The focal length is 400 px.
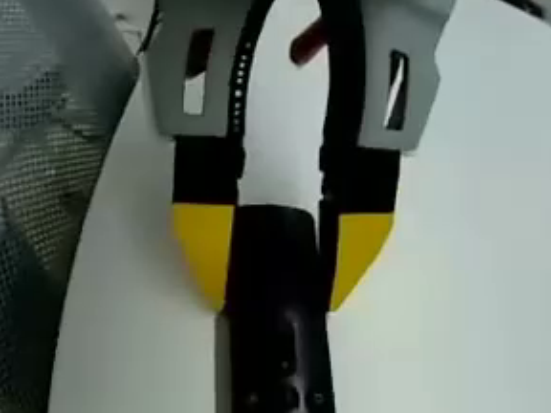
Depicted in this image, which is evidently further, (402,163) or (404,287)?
(402,163)

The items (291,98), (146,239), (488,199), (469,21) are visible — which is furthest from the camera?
(469,21)

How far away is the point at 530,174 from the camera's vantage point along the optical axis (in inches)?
10.13

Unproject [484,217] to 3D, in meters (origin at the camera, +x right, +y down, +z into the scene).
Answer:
(0.123, 0.000, 0.218)

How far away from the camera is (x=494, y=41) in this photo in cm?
43.0

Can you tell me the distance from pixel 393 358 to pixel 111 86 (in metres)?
0.231

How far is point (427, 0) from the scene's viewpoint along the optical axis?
0.113 metres

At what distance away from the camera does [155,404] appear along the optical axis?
0.432ft

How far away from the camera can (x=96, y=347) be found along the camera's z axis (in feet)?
0.468

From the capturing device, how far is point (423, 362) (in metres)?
0.155

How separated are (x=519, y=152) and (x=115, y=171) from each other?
0.278m

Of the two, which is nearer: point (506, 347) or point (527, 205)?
point (506, 347)

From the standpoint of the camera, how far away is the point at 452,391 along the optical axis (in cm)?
14.8

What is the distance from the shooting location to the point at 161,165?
0.207 m

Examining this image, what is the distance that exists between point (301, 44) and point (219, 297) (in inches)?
4.26

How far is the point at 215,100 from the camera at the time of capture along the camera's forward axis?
0.414 feet

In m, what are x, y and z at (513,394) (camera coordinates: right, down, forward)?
(0.113, 0.081, 0.150)

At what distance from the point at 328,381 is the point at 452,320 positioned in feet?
0.240

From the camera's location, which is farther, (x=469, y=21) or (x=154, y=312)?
(x=469, y=21)

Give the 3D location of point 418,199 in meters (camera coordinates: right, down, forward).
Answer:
(0.078, -0.007, 0.216)

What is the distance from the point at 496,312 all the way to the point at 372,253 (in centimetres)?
8.6

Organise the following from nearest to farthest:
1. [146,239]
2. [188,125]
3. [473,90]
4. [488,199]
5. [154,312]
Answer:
[188,125] → [154,312] → [146,239] → [488,199] → [473,90]

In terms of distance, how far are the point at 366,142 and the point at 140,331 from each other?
0.364 ft
